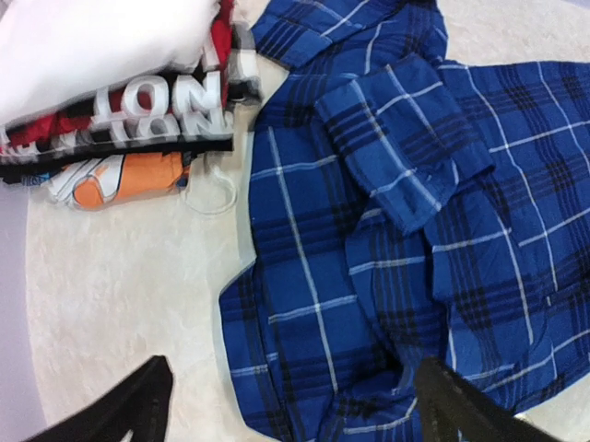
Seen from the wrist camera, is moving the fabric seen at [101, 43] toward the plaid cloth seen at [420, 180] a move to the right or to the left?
right
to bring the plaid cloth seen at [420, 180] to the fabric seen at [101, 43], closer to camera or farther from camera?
closer
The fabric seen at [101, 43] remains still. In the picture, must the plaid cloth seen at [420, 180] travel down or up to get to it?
up
